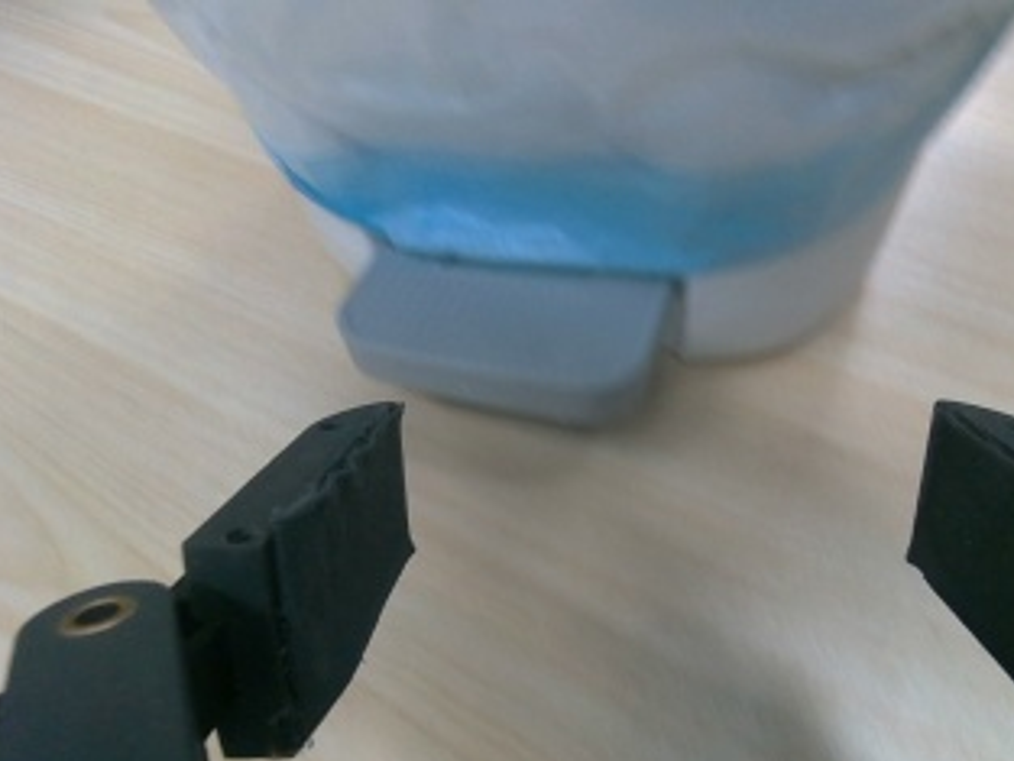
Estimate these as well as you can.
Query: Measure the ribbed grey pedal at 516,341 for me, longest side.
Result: ~66 millimetres
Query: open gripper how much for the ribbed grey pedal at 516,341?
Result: ~31 millimetres
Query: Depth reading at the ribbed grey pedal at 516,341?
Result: ~143 millimetres
